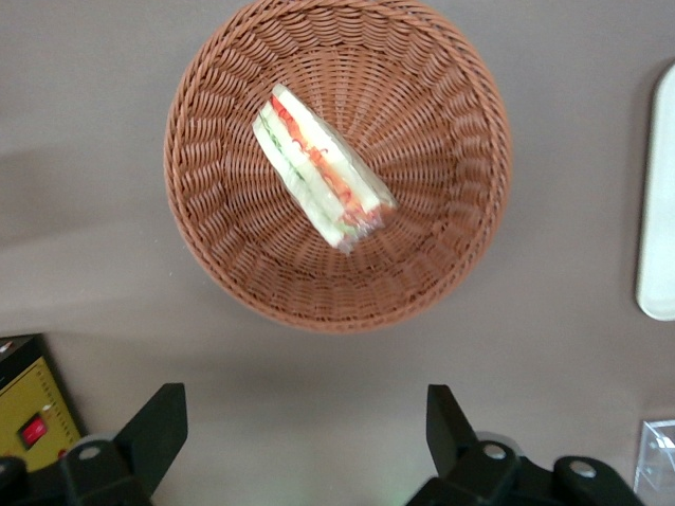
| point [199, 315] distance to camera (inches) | 18.0 |
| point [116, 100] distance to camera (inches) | 15.0 |
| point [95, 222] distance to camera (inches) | 16.6 |
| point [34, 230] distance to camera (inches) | 16.8 |
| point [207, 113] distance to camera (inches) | 13.9 |
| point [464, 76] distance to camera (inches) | 12.5 |
